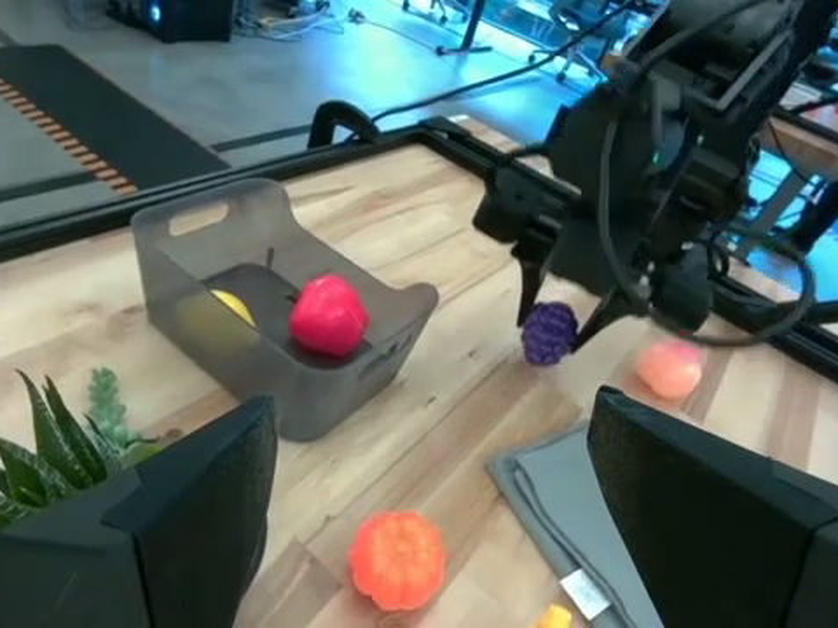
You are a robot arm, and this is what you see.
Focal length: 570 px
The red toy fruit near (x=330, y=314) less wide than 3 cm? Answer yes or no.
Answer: No.
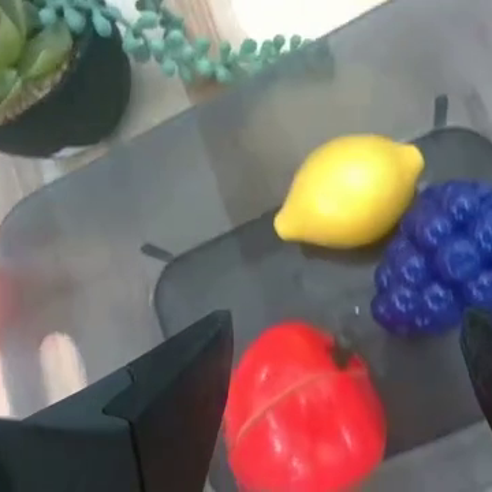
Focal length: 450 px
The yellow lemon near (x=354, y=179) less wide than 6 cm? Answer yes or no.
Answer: Yes.
